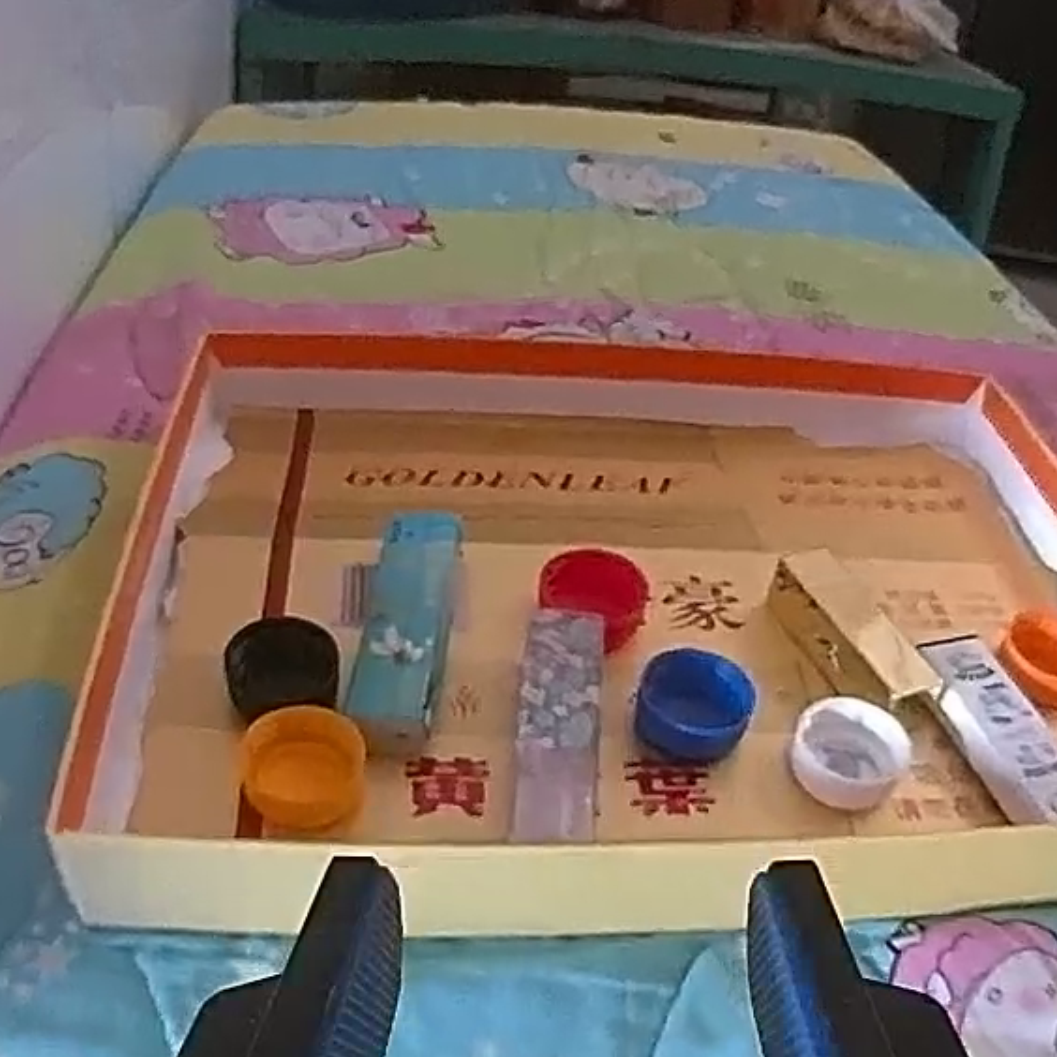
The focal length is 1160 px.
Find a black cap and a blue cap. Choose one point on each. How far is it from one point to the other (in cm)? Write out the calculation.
Black cap: pixel (282, 662), depth ≈ 28.9 cm
Blue cap: pixel (694, 705), depth ≈ 30.7 cm
Offset in the image plane ≈ 10.7 cm
Depth offset = 30.7 - 28.9 = 1.8 cm
Straight-line distance = √(offset in the image plane² + depth offset²) = √(10.7² + 1.8²) = 10.9 cm
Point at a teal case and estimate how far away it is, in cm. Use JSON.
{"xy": [403, 640], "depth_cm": 29.8}
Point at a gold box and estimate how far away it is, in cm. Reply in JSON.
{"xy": [859, 630], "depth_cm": 31.6}
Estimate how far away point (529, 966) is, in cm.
24.0
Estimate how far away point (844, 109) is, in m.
2.394
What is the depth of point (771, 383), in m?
0.425
